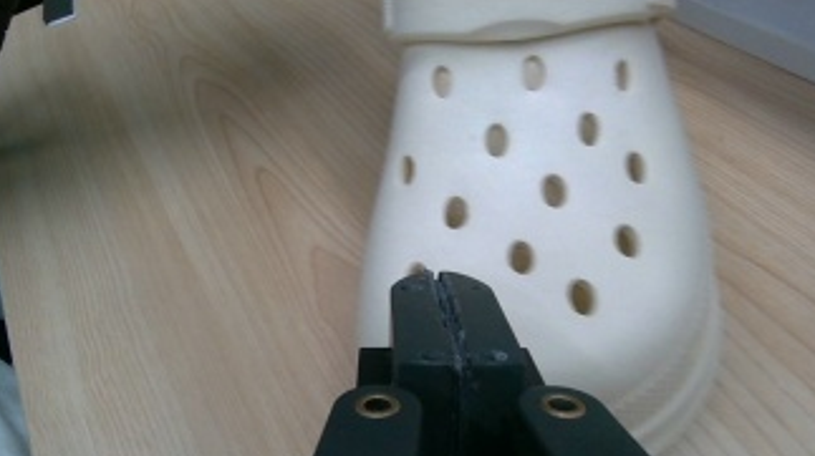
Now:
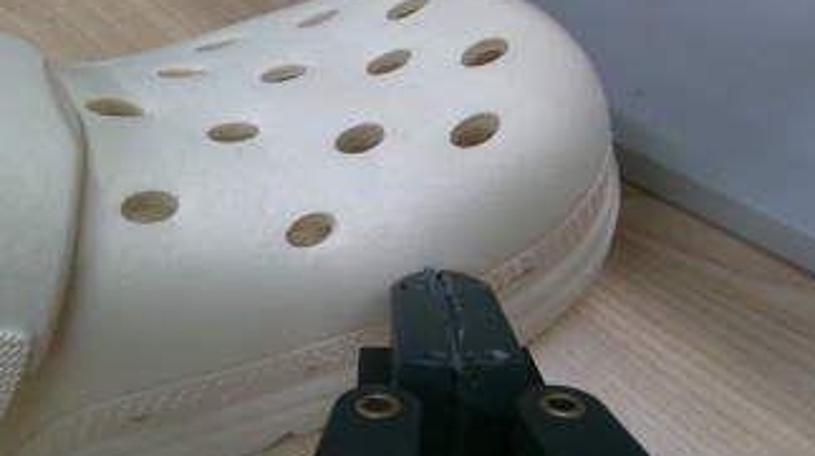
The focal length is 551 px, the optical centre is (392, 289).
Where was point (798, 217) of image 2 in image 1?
out of view
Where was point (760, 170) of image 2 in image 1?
out of view
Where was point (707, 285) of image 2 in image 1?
out of view
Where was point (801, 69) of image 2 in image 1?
out of view
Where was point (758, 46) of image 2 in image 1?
out of view
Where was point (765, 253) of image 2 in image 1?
out of view
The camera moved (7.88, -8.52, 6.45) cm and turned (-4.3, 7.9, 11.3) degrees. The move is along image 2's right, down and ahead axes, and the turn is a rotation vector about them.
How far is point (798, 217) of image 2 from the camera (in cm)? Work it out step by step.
In image 1: out of view, so can't triangulate
Estimated depth: about 14.5 cm
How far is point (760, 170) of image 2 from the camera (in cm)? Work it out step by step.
In image 1: out of view, so can't triangulate
Estimated depth: about 15.4 cm
